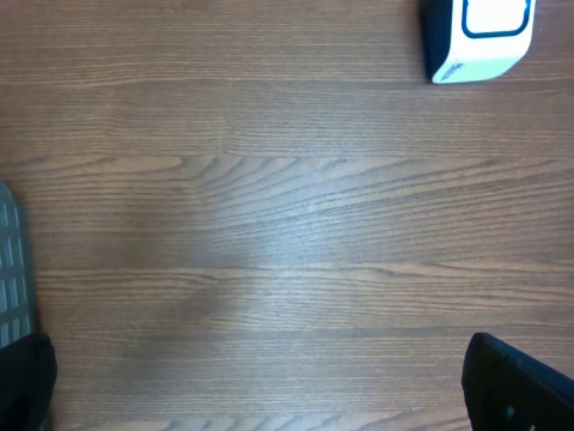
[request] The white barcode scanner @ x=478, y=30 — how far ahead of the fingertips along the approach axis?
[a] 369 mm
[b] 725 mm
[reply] [a]
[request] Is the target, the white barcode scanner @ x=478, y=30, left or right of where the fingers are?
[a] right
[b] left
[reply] [a]
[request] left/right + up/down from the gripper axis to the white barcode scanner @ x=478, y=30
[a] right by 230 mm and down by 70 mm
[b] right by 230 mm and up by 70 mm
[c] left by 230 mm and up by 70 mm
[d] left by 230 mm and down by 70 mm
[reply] [b]
